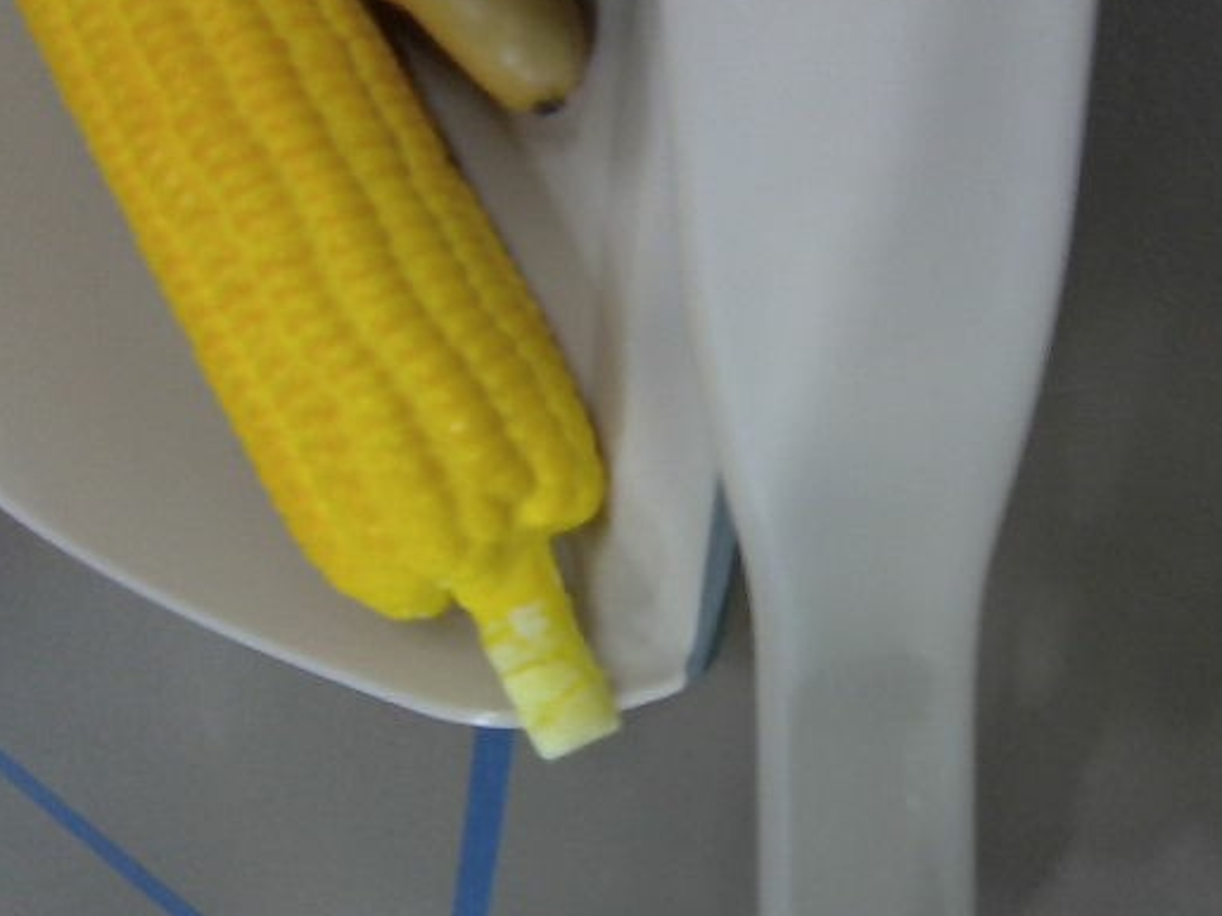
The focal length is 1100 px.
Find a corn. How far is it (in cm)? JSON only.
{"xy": [366, 331], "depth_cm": 15.0}
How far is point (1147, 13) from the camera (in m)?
0.13
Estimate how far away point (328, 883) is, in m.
0.27
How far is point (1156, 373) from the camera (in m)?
0.14
